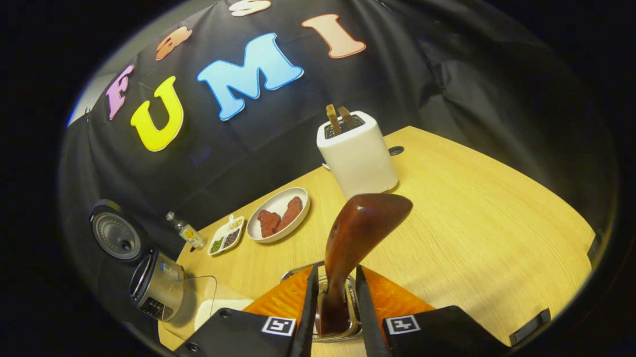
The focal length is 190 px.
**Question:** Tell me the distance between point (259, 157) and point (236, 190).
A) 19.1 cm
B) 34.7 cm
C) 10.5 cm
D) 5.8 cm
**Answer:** A)

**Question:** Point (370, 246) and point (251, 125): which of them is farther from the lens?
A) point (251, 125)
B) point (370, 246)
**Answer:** A)

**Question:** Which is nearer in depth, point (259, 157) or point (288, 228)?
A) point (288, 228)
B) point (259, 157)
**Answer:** A)

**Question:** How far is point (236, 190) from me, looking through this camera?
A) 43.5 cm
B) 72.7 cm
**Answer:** B)

